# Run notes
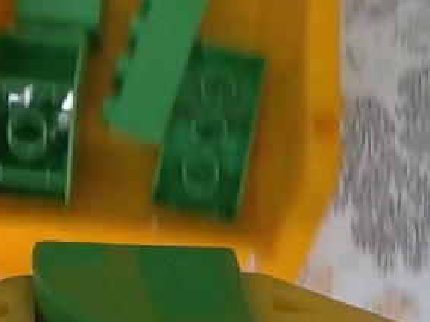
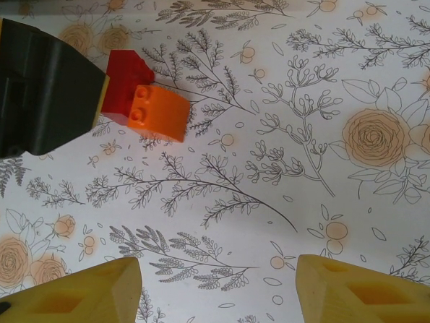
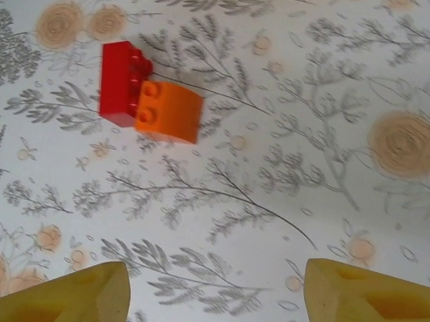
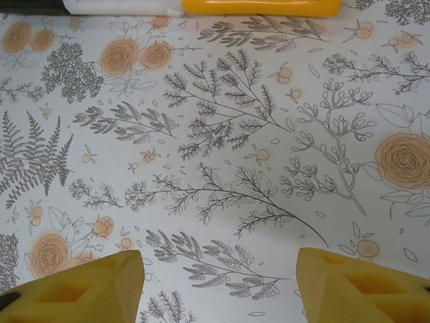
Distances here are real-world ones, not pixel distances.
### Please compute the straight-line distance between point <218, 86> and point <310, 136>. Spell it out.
nine centimetres

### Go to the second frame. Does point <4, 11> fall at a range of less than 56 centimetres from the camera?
yes

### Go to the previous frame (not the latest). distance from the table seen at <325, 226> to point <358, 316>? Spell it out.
fourteen centimetres

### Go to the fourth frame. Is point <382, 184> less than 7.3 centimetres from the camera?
no

